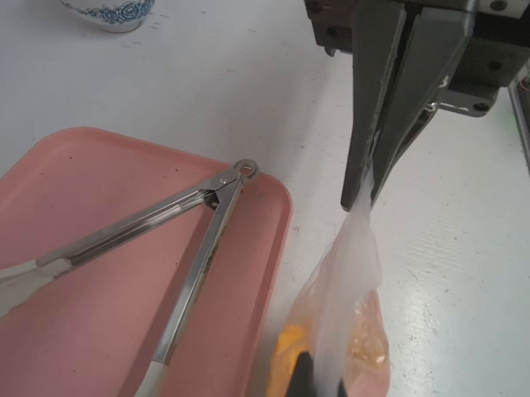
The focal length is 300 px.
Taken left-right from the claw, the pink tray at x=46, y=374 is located 0.177 m to the left.
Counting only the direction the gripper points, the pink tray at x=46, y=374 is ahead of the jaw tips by 0.069 m.
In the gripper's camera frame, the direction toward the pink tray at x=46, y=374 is down.
